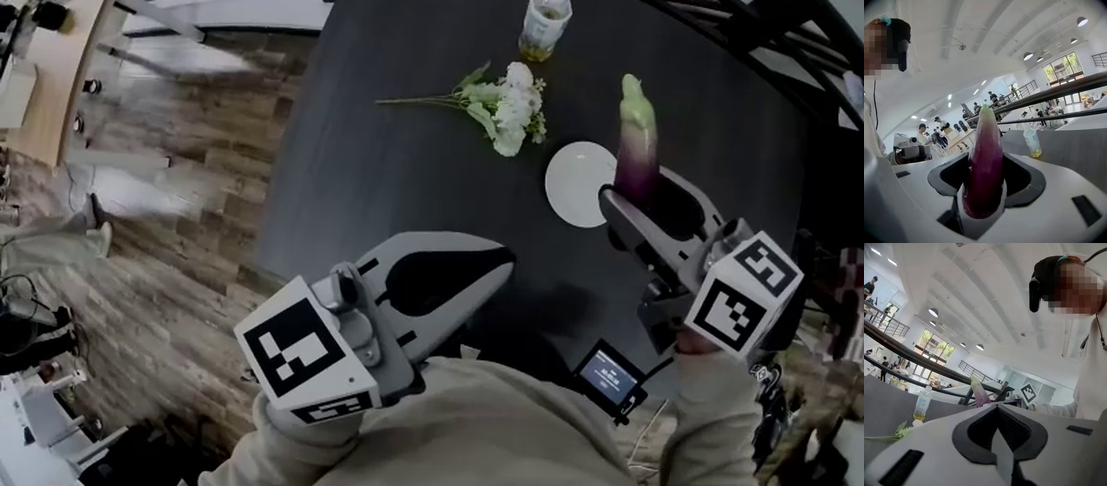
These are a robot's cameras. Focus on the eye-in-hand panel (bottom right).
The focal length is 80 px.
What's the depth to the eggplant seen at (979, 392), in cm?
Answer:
23.5 cm.
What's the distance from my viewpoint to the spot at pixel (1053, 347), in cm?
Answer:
269.3 cm.
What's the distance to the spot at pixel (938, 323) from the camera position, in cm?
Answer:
552.8 cm.
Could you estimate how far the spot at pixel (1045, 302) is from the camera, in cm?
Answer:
151.5 cm.
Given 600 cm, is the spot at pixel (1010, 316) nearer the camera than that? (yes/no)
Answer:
Yes.
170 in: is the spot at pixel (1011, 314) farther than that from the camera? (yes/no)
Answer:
No.
